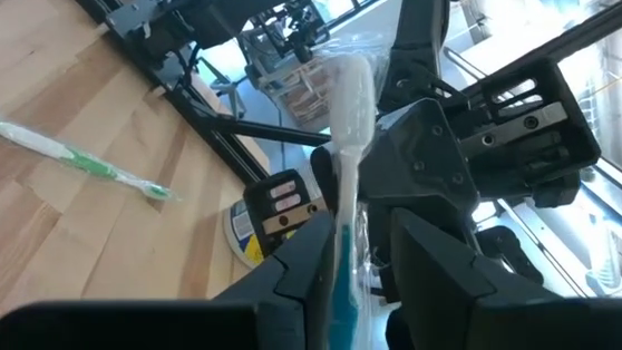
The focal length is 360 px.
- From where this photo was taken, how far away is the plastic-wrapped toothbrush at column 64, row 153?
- The plastic-wrapped toothbrush at column 64, row 153 sits about 325 mm away.
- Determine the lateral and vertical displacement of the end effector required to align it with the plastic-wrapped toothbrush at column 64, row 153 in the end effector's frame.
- Move the gripper 255 mm left and 56 mm down.
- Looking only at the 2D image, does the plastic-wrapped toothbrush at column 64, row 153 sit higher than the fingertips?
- Yes.
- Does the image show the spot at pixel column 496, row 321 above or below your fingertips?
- In the image, the spot at pixel column 496, row 321 is below the fingertips.
